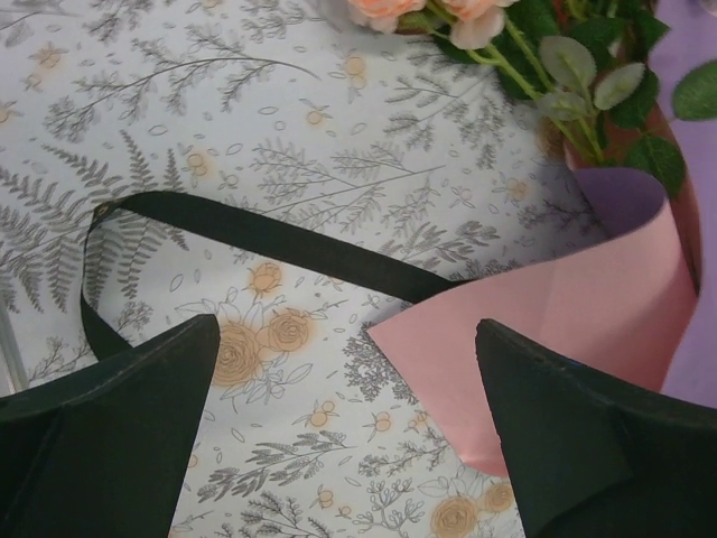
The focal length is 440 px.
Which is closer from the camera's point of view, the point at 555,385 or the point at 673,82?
the point at 555,385

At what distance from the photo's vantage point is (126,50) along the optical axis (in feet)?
0.825

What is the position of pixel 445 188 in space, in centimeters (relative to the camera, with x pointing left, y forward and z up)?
(-6.6, 30.4, 5.8)

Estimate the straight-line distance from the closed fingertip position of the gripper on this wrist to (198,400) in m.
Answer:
0.052

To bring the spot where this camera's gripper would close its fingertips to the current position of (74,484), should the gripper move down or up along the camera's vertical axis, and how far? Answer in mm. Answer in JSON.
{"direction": "down", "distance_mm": 17}

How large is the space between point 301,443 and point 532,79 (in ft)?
0.939

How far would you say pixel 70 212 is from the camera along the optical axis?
25.7 cm

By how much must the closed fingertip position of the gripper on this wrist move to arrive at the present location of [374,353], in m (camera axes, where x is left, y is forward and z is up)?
(-0.019, 0.160, -0.039)

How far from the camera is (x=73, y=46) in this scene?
0.246 m

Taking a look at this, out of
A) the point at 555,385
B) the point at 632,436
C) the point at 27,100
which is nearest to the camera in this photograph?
the point at 632,436

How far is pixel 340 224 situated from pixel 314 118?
2.74 inches

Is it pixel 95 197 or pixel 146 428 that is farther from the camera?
pixel 95 197

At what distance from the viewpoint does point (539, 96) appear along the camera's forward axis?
27.6 cm

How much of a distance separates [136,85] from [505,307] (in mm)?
260

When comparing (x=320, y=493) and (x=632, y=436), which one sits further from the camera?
(x=320, y=493)

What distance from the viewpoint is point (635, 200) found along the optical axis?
0.269 meters

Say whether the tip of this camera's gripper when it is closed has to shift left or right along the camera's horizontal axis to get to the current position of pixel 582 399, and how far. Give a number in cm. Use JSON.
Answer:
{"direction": "right", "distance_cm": 4.5}

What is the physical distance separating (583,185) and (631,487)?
0.284 meters

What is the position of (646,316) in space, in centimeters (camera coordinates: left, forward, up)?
(-17.3, 25.3, -2.5)

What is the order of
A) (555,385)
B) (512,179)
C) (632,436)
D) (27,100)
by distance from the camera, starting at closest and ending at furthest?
(632,436) < (555,385) < (27,100) < (512,179)

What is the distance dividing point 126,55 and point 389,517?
1.175 ft

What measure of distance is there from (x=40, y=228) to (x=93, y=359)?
84 mm

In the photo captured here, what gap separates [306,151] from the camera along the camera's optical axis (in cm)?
28.1

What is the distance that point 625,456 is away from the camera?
0.226ft

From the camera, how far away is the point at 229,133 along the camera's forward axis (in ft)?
0.884

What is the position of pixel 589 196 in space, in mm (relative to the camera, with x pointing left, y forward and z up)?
(-173, 313, 55)

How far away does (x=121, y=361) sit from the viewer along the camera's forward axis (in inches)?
3.91
